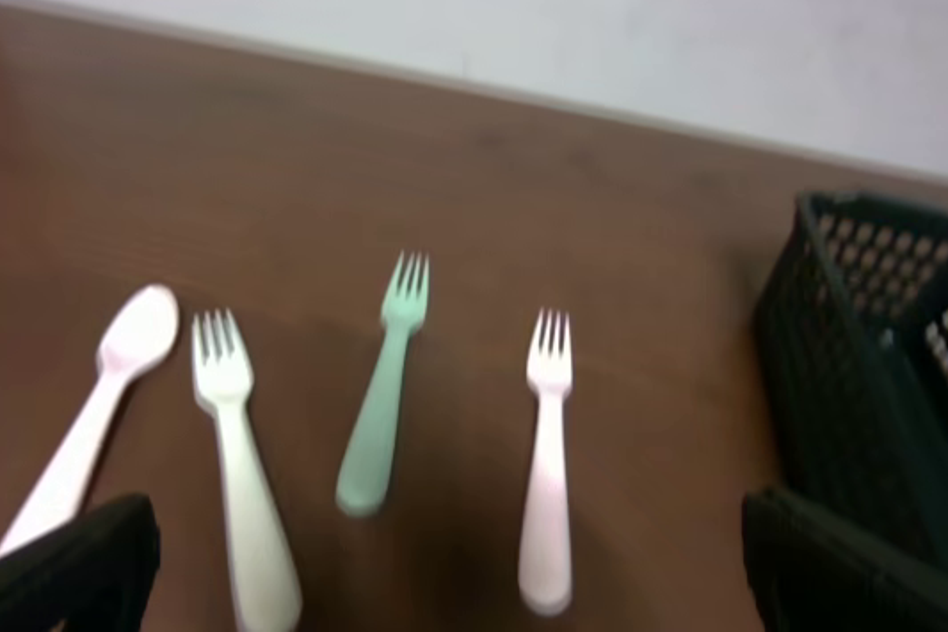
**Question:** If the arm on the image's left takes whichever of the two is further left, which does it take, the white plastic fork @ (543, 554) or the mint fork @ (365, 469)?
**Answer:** the mint fork

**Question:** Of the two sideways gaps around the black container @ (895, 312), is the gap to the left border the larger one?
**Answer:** yes

